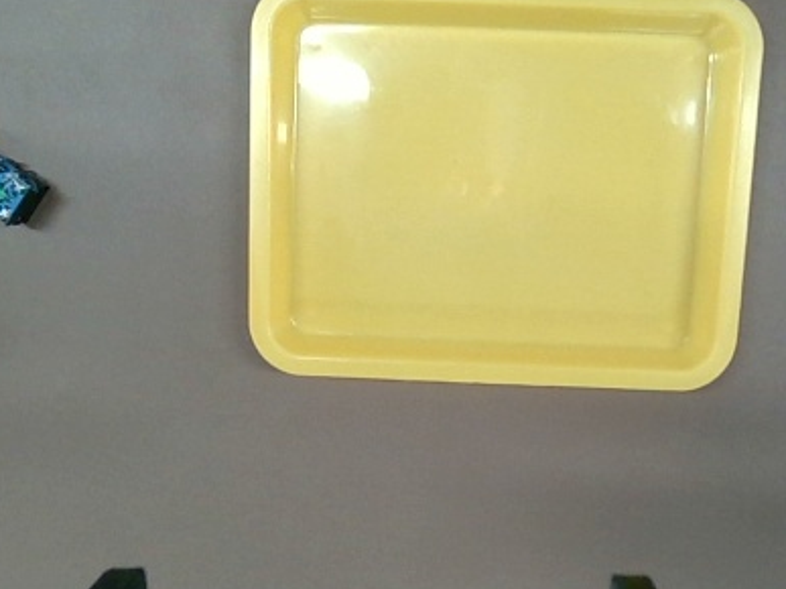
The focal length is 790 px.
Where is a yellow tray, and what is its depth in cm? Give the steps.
Pixel: (502, 169)
Edges: (250, 172), (748, 192)
Size in pixels = sqrt((748 - 250)^2 + (192 - 172)^2) = 498 px
Actual size: about 33.8 cm
Distance from the camera = focal length * actual size / size in pixels = 790 * 33.8 / 498 = 53.6 cm
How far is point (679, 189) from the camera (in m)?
0.55
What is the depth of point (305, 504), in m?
0.58
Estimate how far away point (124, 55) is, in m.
0.54
